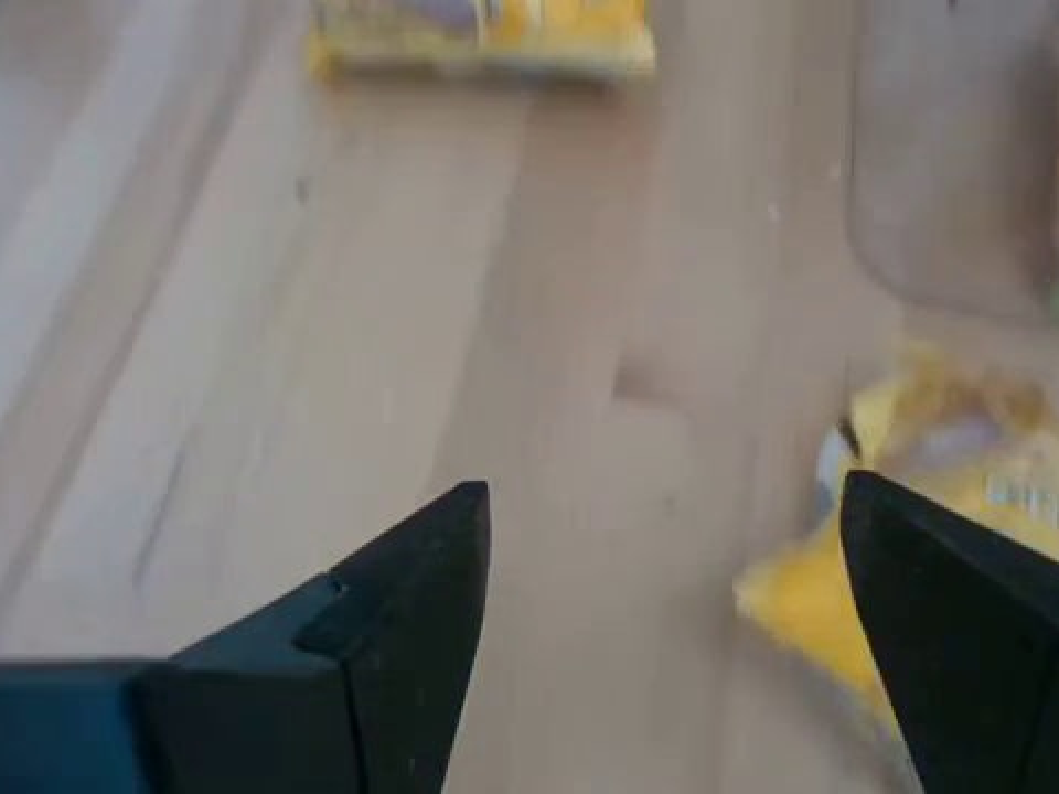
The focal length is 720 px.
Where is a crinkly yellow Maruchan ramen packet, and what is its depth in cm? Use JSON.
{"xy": [543, 36], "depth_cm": 23.1}
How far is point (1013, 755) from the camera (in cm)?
7.1
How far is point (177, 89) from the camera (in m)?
0.235
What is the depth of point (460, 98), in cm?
25.0
